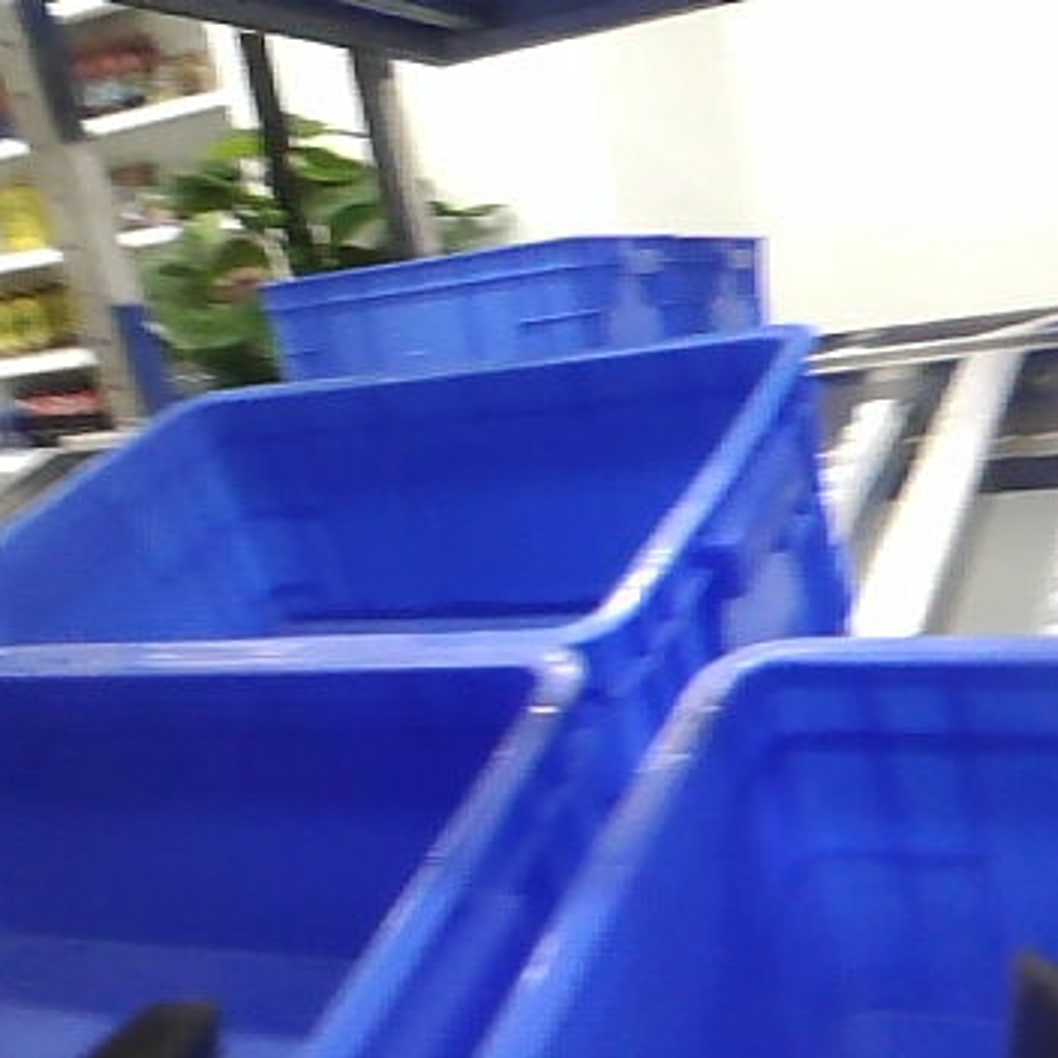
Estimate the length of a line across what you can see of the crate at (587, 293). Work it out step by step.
Real size ≈ 64.6 cm
Edges: (278, 338), (760, 270)
Size in pixels = √((760 − 278)² + (338 − 270)²) = 487 px
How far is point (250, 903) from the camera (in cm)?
67.1
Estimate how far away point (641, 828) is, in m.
0.429
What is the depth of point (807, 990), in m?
0.539
